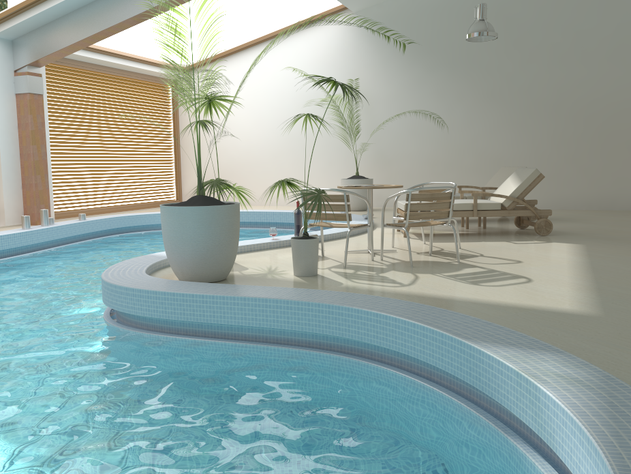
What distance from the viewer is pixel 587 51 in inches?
442

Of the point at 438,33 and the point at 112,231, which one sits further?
the point at 438,33

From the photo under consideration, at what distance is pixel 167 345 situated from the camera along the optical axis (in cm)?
416

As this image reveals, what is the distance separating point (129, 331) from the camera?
14.8 feet

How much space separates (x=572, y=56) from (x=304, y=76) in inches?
216

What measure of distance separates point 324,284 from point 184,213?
4.09ft

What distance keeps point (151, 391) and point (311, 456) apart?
3.83 ft

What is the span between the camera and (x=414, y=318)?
136 inches

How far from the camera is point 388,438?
271 cm

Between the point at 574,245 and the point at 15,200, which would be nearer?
the point at 574,245

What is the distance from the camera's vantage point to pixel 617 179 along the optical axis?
37.0 ft

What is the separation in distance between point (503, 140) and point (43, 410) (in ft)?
34.9

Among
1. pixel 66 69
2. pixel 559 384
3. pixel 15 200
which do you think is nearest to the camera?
pixel 559 384

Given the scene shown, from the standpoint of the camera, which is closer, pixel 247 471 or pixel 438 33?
pixel 247 471

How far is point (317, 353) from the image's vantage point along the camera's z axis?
392 centimetres

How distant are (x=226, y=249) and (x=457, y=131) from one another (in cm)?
849

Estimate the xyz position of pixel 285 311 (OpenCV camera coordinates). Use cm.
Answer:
(-20, 49, 400)

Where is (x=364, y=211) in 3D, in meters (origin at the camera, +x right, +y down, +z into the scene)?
(0.97, -0.50, 11.97)

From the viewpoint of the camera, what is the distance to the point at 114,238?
1041 centimetres

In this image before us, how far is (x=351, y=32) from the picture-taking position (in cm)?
1287

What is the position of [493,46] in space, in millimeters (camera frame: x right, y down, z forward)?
(3495, -3743, 11830)

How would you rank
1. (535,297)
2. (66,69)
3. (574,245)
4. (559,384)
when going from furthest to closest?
(66,69)
(574,245)
(535,297)
(559,384)

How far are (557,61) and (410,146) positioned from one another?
3221mm
